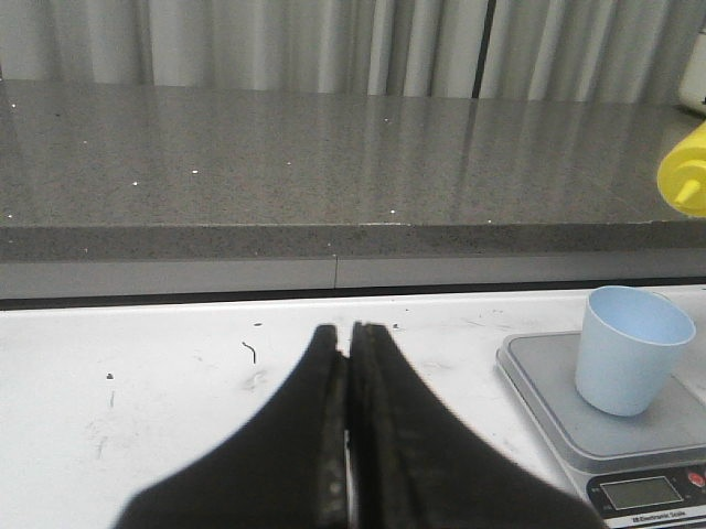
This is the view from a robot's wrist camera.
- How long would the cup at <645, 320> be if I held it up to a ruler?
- Probably 4.0 inches.
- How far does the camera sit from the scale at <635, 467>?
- The scale at <635, 467> sits about 15.8 inches away.
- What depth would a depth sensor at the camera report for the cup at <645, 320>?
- Close to 16.9 inches.
